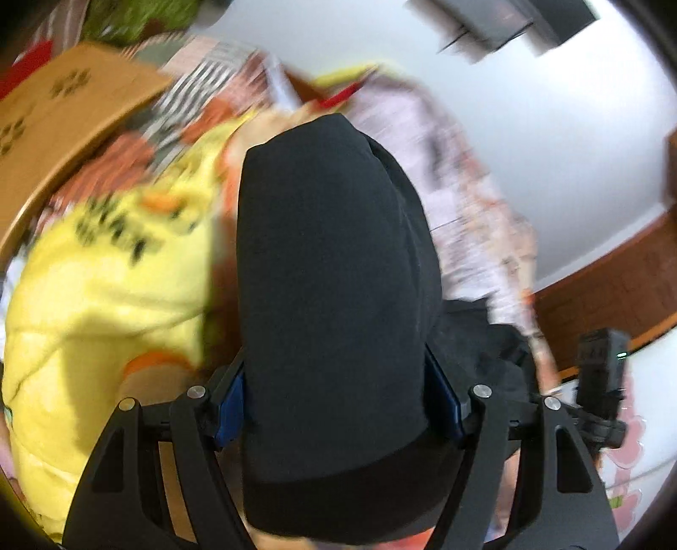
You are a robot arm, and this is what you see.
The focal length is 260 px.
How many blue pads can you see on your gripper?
Two blue pads.
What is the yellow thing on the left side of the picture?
It is a soft yellow fabric, like a blanket, with dark paw-print marks.
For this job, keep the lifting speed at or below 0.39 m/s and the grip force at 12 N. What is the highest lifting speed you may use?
0.39 m/s.
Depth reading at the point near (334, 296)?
The depth at the point near (334, 296) is 8.9 cm.
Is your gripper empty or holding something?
Holding something.
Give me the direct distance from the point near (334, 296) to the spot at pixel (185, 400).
distance from the point near (334, 296) to the spot at pixel (185, 400) is roughly 6.2 cm
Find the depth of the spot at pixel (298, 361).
The spot at pixel (298, 361) has a depth from the camera of 8.3 cm.
